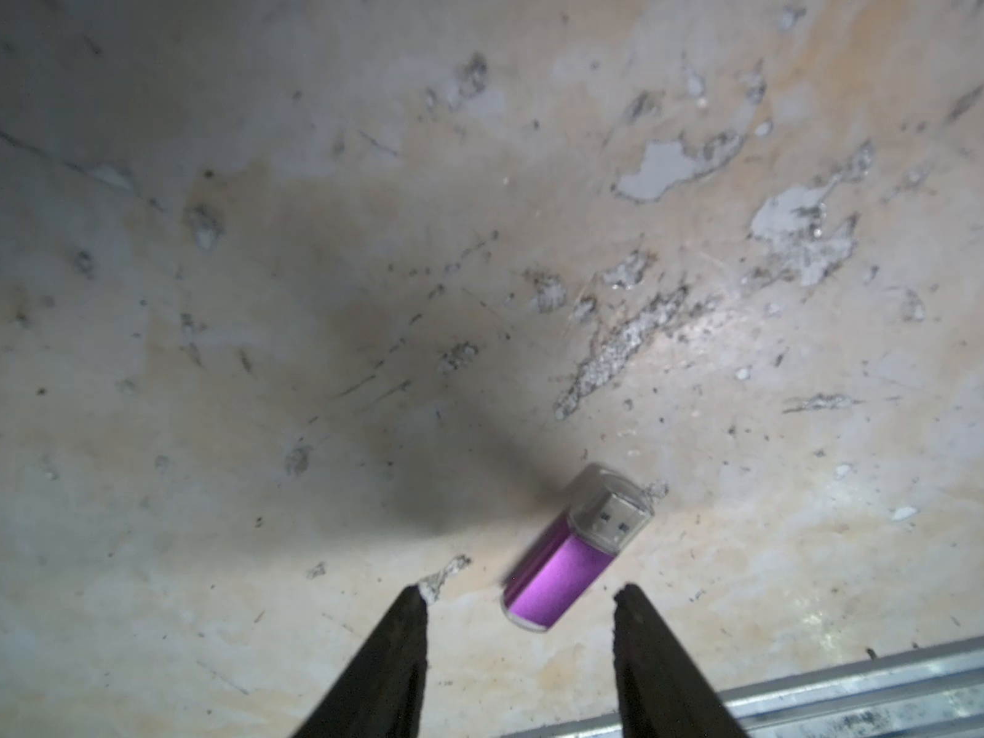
How far would the fingers have to move in a straight line to touch the purple usb flash drive?
Answer:
2.1 centimetres
